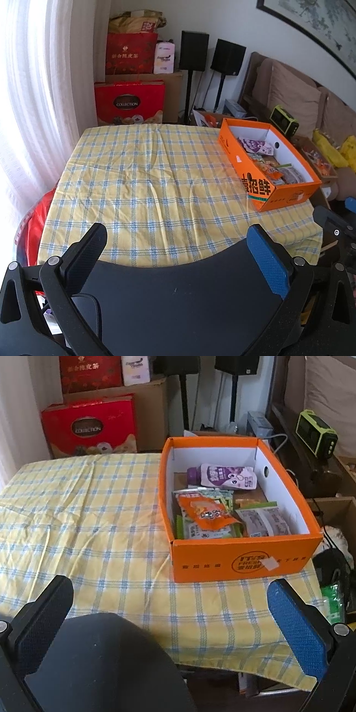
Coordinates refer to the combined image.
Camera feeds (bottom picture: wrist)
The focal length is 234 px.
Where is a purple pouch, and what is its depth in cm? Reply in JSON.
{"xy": [224, 476], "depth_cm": 39.3}
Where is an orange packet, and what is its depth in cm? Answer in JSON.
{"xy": [207, 514], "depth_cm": 28.2}
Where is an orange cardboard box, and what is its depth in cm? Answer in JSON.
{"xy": [237, 563], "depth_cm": 24.3}
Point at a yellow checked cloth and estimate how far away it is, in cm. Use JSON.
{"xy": [85, 516], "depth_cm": 36.1}
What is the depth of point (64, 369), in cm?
65.6
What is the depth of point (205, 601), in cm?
24.7
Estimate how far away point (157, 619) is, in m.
0.23
